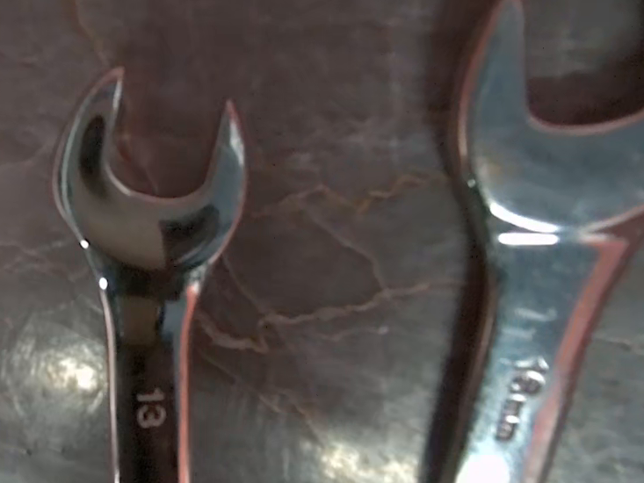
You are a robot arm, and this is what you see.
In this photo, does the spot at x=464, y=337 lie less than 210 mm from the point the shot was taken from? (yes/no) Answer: yes
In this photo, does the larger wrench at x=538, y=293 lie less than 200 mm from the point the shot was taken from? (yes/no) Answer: yes
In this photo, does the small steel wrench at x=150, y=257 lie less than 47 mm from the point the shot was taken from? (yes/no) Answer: no
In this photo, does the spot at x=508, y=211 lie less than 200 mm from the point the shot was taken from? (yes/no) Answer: yes
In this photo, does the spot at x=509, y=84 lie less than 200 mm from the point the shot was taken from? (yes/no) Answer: yes
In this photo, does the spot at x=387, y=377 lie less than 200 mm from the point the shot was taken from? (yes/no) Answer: yes
